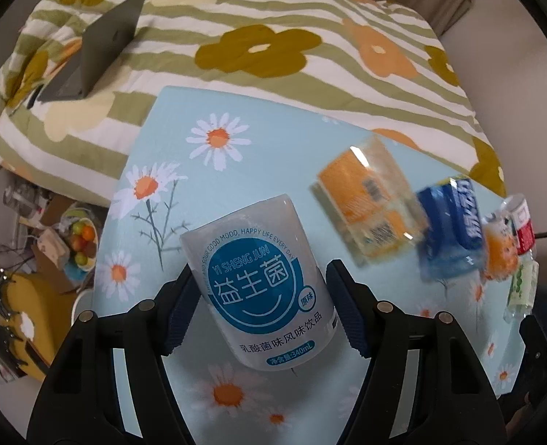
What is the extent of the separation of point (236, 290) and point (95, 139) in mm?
509

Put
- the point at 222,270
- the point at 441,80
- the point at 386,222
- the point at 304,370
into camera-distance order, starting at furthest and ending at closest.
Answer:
1. the point at 441,80
2. the point at 304,370
3. the point at 386,222
4. the point at 222,270

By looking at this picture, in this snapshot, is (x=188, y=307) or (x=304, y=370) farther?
(x=304, y=370)

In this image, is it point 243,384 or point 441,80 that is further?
point 441,80

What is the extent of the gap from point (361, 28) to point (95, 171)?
897 mm

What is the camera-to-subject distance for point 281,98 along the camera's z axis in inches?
15.18

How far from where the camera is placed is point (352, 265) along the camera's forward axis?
177 millimetres

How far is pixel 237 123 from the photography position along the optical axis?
18.2 centimetres

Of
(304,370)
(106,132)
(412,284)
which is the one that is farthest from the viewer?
(106,132)

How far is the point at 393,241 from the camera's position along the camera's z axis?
132mm

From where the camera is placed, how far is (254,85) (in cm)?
38.7

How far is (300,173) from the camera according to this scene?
0.183m

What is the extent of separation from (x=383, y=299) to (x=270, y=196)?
136 mm

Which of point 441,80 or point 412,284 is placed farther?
point 441,80

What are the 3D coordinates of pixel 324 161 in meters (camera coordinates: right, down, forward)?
(0.045, -0.053, 0.189)

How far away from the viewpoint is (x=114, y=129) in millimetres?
357

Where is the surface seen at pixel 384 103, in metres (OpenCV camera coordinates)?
(0.266, -0.275, 0.431)

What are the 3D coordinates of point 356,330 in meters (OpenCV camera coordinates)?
(0.031, 0.041, 0.074)

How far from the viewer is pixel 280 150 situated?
7.25 inches

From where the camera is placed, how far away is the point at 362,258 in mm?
180

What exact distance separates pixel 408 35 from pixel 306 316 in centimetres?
110.2

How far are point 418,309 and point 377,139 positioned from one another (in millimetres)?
171

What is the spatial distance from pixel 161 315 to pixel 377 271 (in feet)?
0.565
